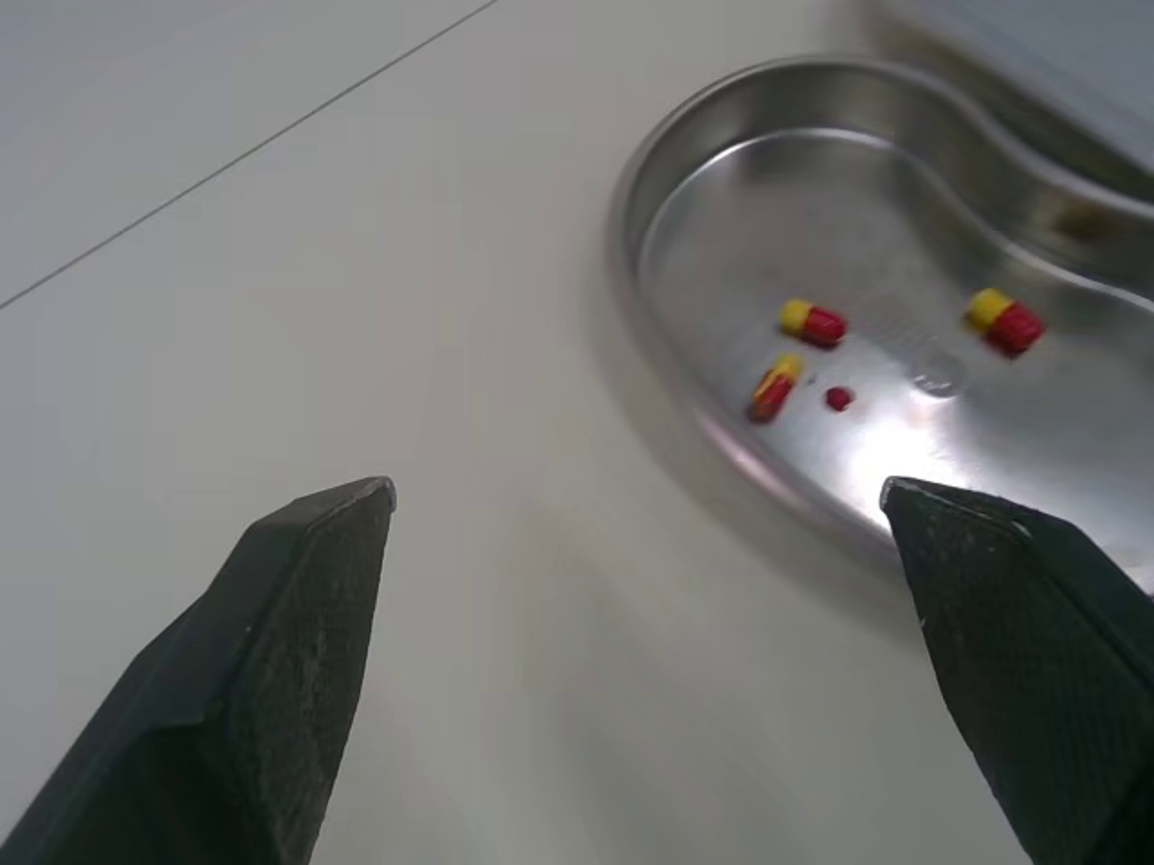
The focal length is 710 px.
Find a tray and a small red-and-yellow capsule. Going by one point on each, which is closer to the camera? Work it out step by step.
Tray: pixel (851, 188), depth ≈ 21.4 cm
Small red-and-yellow capsule: pixel (770, 395), depth ≈ 19.0 cm
Depths: 19.0 < 21.4
Closer to the camera: small red-and-yellow capsule
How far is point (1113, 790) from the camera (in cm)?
6.0
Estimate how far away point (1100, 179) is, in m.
0.184
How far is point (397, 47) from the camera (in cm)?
29.8
